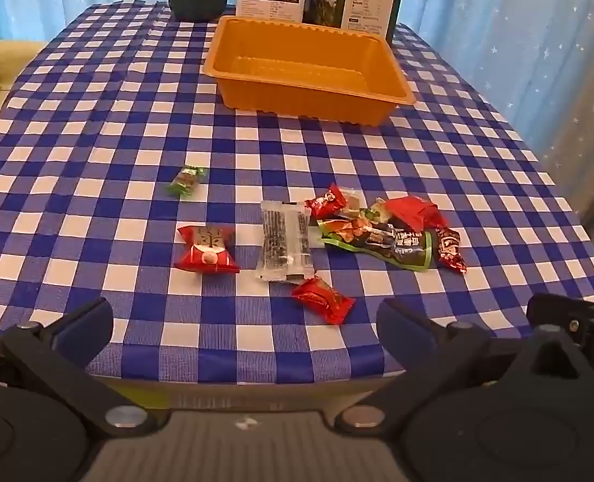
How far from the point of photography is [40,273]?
1.010ft

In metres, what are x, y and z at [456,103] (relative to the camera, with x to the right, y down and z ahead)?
(0.286, -0.232, 0.644)

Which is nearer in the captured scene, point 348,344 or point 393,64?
point 348,344

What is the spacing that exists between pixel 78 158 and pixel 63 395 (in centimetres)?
42.4

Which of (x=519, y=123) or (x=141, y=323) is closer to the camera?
(x=141, y=323)

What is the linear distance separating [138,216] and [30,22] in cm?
124.7

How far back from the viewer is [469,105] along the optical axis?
65.1cm

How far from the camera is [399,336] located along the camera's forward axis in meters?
0.12

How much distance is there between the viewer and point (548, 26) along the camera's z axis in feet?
2.78

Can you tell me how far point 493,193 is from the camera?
49.3 centimetres

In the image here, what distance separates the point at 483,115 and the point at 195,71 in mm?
499

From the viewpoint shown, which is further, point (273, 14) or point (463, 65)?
point (463, 65)

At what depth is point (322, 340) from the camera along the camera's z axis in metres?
0.32

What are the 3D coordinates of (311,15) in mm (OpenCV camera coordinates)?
(43, -483, 779)

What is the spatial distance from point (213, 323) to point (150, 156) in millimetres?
226

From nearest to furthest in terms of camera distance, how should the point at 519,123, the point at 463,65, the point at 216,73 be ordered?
1. the point at 216,73
2. the point at 463,65
3. the point at 519,123

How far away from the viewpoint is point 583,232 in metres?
0.47

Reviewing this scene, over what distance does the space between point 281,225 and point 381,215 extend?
0.366 ft

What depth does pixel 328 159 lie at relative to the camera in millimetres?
481

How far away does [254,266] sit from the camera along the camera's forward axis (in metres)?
0.36

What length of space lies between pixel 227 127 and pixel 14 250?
29.6cm

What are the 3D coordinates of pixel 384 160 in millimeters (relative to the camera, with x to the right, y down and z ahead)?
(112, -99, 498)

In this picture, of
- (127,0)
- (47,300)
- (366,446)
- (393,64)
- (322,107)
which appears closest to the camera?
(366,446)
